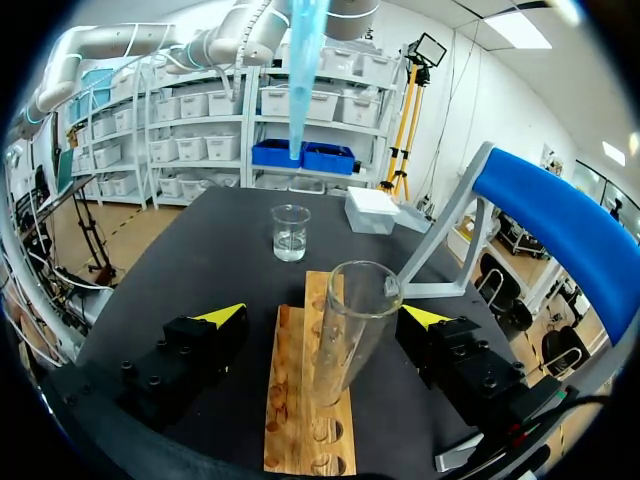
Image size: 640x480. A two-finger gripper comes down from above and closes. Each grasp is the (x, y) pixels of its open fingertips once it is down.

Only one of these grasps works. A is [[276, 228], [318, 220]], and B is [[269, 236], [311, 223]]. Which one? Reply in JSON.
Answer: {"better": "B", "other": "finger_hits_object"}

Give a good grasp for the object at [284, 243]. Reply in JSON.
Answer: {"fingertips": [[265, 227], [314, 230]]}

